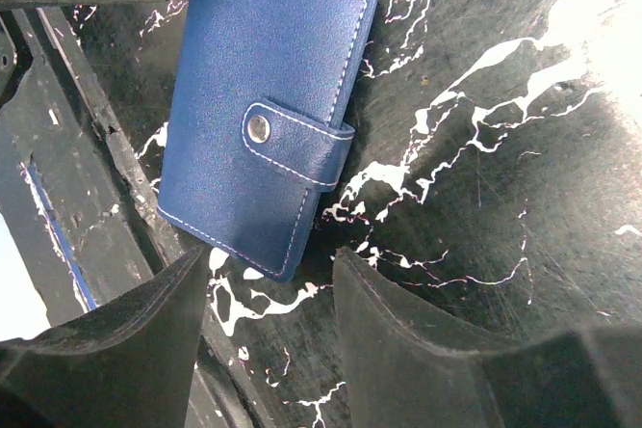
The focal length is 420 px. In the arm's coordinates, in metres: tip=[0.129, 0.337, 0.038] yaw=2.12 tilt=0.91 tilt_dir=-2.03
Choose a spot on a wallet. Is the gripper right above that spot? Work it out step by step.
Wallet: pixel (277, 22)
Going straight down, the gripper lands at: (266, 244)
Error right in the image ≈ 0.007 m
Error up in the image ≈ 0.078 m
Image right, in the arm's axes = (cos(yaw), sin(yaw)) = (cos(2.12), sin(2.12)) = (-0.522, 0.853)
Image up, in the arm's axes = (-sin(yaw), cos(yaw)) = (-0.853, -0.522)
Move = error right × image right + error up × image up = 0.007 × (-0.522, 0.853) + 0.078 × (-0.853, -0.522) = (-0.070, -0.035) m
Goal = tip + move = (0.129, 0.337) + (-0.070, -0.035) = (0.059, 0.302) m
Length of the move = √((-0.070)² + (-0.035)²) = 0.078 m
Lined up (within 0.02 m)? 0.078 ≥ 0.02, so no
